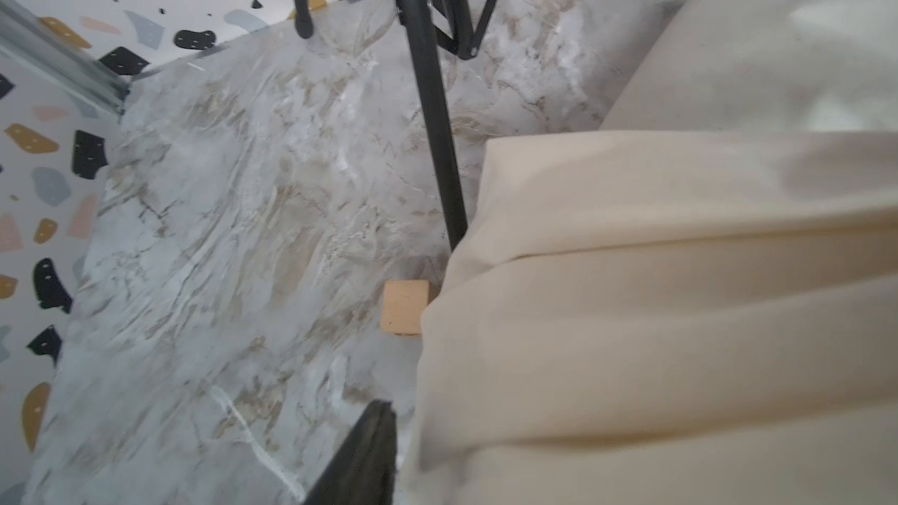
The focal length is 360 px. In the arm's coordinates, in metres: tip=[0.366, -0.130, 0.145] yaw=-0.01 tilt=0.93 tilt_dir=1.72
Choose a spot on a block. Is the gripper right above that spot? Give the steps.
Block: pixel (406, 294)
Spot straight below the gripper: (508, 405)
Offset right in the image ≈ -0.061 m
Offset up in the image ≈ 0.059 m
Image right, in the arm's axes = (cos(yaw), sin(yaw)) = (cos(-0.01), sin(-0.01)) = (1.000, -0.010)
Image up, in the arm's axes = (-sin(yaw), cos(yaw)) = (0.010, 1.000)
Move = offset right * image right + offset up * image up = -0.061 * (1.000, -0.010) + 0.059 * (0.010, 1.000) = (-0.060, 0.060) m
Target = tip + move = (0.366, -0.130) + (-0.060, 0.060) = (0.306, -0.070) m
Length of the move = sqrt((-0.060)^2 + 0.060^2) = 0.085 m
Lined up (within 0.02 m)? 0.085 >= 0.02, so no
